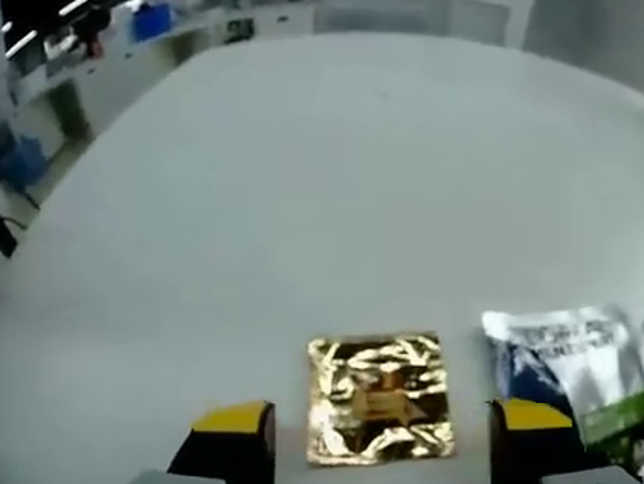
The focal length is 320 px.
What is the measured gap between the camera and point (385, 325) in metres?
0.159

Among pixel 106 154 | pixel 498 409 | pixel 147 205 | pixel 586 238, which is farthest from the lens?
pixel 106 154

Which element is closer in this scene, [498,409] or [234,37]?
[498,409]

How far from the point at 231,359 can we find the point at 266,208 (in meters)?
0.115

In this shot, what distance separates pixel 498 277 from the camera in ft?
0.566

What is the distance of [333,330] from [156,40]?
253.3cm

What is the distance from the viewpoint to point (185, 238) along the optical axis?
0.219 metres

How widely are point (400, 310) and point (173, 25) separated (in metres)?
2.939

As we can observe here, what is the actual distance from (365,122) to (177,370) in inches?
11.14

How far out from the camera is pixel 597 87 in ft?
1.842

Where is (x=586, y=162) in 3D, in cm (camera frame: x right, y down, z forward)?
(29.3, -9.9, 26.9)

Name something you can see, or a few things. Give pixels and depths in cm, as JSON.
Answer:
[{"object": "gold foil sachet", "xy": [379, 399], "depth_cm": 13.2}, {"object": "white table", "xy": [310, 182], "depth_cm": 25.1}]

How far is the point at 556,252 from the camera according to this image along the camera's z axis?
0.595 ft

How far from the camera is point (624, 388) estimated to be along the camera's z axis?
103 mm

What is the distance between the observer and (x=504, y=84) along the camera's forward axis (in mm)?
444

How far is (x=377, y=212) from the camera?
0.220m

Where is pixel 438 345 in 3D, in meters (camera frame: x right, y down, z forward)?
(0.057, 0.051, 0.147)

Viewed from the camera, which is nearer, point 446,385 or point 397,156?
point 446,385
